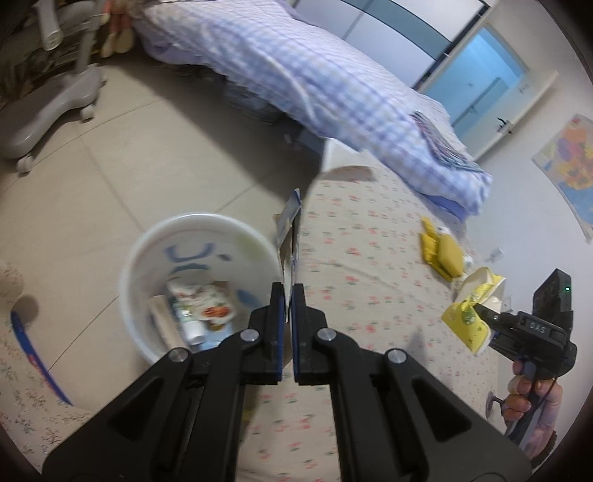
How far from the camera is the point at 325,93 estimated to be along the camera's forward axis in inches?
20.07

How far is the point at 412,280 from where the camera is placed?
33.9cm

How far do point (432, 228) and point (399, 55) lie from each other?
86.27 inches

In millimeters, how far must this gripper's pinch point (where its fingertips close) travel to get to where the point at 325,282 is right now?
150

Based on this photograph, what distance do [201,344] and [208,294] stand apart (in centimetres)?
7.9

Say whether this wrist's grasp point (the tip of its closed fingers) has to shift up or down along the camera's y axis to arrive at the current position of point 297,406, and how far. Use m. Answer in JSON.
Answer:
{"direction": "down", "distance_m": 0.140}

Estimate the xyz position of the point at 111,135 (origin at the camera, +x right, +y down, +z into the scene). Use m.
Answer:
(-0.602, -0.335, 0.553)

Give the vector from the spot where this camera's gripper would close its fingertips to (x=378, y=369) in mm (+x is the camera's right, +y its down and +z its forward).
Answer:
(32, 12, -66)

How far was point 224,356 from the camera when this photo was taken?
0.217ft

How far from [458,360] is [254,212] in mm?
649

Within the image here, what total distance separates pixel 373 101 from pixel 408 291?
1.537 ft

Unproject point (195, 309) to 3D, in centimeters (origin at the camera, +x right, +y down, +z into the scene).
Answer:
(-13.3, 11.0, 30.0)

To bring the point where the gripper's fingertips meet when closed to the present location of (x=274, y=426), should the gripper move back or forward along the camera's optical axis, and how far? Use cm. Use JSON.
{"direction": "forward", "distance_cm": 3.5}

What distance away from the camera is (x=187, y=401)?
0.05m

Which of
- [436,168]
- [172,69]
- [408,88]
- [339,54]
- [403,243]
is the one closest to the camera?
[403,243]

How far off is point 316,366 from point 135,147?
0.79 meters

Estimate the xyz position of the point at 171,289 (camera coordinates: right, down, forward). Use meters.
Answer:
(-0.171, 0.082, 0.297)

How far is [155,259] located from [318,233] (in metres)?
0.21

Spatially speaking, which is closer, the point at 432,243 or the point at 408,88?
the point at 432,243

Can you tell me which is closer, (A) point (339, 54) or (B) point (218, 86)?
(A) point (339, 54)

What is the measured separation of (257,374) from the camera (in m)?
0.07

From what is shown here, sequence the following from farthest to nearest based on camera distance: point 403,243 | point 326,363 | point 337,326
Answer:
point 403,243 → point 337,326 → point 326,363

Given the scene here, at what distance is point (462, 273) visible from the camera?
365 millimetres

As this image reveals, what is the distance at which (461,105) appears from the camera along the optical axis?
2582 mm

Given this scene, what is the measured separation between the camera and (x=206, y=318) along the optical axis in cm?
30.5

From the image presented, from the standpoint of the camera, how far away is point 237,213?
641 mm

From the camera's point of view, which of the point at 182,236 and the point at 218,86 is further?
the point at 218,86
